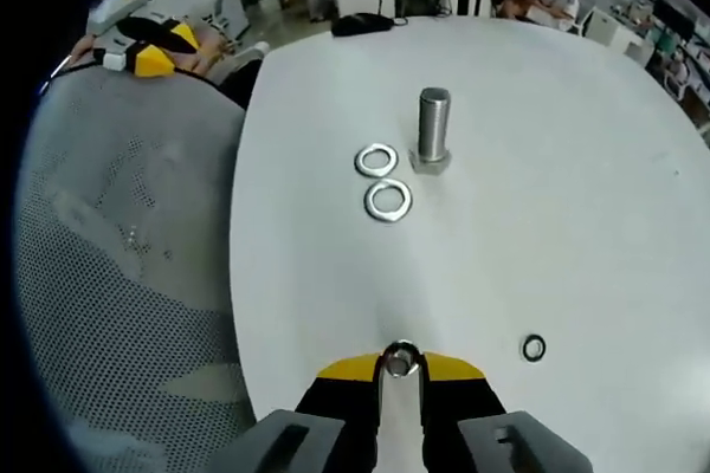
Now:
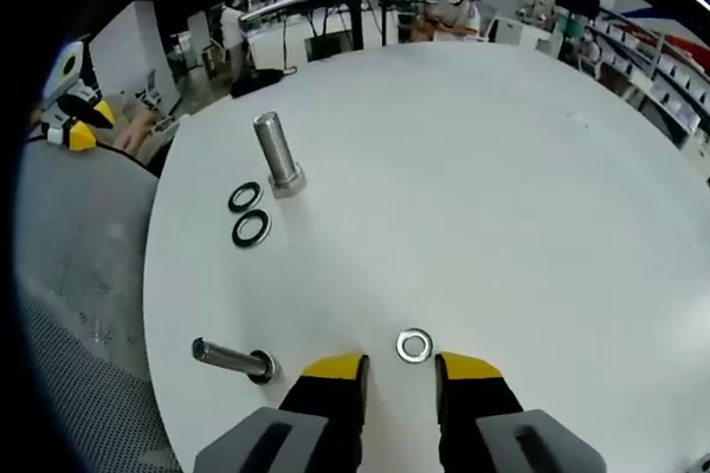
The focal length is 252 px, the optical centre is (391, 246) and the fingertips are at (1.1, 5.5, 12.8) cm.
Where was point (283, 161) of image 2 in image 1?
[436, 140]
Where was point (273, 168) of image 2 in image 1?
[422, 144]
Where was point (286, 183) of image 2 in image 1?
[433, 162]
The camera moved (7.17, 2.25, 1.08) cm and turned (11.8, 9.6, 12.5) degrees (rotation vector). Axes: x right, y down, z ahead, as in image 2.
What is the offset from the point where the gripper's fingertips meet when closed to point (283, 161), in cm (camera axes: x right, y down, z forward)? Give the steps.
Same point in image 1: (436, 140)
Lens distortion: too large to triangulate
Estimated depth: about 17.0 cm
Right of the camera: about -8.1 cm
Down from the camera: about -6.4 cm
Offset = (right, down, depth) - fingertips = (-8.1, -6.4, 17.0) - (1.1, 5.5, 12.8) = (-9.2, -11.9, 4.2) cm
If I closed now, would that point be between the fingertips? no
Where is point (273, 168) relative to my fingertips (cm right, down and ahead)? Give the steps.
Same point in image 1: (422, 144)
Lens distortion: too large to triangulate
Estimated depth: about 17.3 cm
Right of the camera: about -9.1 cm
Down from the camera: about -6.0 cm
Offset = (right, down, depth) - fingertips = (-9.1, -6.0, 17.3) - (1.1, 5.5, 12.8) = (-10.2, -11.5, 4.5) cm
If I closed now, would that point be between the fingertips? no
